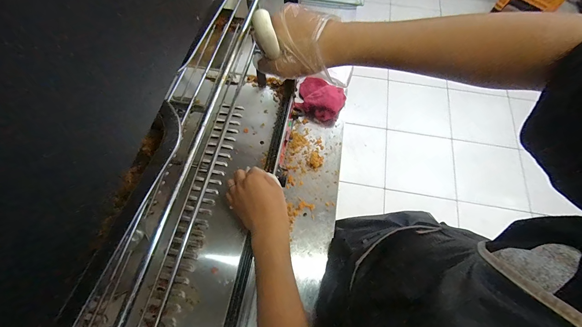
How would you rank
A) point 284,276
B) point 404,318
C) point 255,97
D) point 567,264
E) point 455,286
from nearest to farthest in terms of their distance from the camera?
point 567,264 < point 455,286 < point 404,318 < point 284,276 < point 255,97

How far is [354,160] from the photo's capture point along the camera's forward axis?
156.8 centimetres

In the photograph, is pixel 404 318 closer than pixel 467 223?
Yes

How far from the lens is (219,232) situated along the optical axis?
19.62 inches

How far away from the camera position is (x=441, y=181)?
1.56 m

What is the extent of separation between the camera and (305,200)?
2.115 ft

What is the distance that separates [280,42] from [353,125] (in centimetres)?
134.5

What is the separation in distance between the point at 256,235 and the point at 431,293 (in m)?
0.23

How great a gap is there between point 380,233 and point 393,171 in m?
1.19

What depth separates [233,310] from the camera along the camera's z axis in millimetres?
429

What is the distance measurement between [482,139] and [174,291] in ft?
5.28

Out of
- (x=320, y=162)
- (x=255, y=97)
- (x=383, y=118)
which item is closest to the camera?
(x=255, y=97)

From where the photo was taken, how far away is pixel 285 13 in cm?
33.9

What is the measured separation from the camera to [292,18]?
1.102 feet

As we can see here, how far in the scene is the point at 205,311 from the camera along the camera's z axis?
441 millimetres

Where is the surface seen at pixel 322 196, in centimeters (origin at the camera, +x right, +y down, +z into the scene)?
(7.3, 7.8, 64.4)

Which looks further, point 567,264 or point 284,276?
point 284,276

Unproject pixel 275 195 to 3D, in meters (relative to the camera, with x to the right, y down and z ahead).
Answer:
(-0.024, 0.051, 0.438)

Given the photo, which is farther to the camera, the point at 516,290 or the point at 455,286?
the point at 455,286

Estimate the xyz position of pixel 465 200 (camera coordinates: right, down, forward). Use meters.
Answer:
(0.930, 0.199, 1.468)

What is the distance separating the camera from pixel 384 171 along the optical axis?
160.0 centimetres

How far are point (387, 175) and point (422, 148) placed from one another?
0.27 metres

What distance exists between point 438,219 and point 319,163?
3.585 feet
